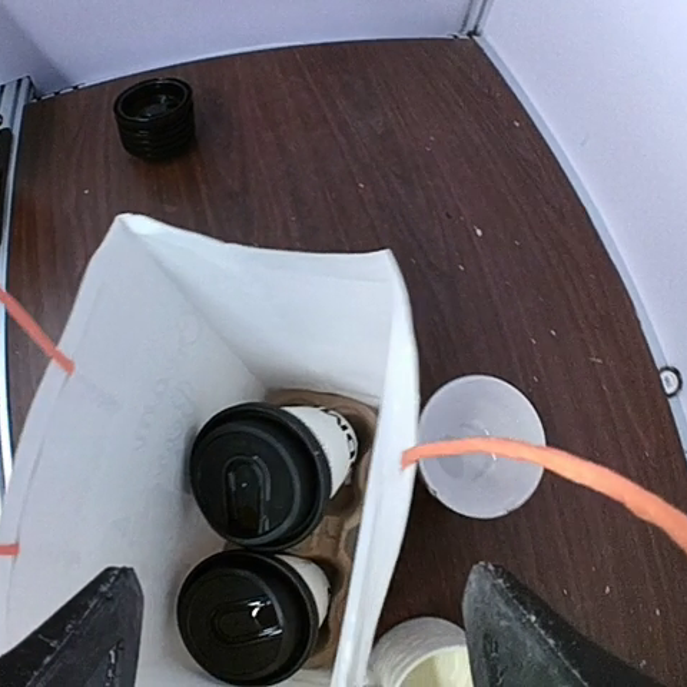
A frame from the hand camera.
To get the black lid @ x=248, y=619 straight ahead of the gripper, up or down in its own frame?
down
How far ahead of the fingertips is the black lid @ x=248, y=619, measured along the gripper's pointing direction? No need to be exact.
around 8 cm
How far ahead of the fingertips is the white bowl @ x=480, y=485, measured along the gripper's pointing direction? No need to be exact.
around 25 cm
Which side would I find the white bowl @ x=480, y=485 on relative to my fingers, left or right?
right
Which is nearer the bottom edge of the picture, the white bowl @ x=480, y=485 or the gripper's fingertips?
the gripper's fingertips
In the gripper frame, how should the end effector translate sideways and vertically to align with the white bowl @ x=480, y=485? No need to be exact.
16 cm to the right and 19 cm down
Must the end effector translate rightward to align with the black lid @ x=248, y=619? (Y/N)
N
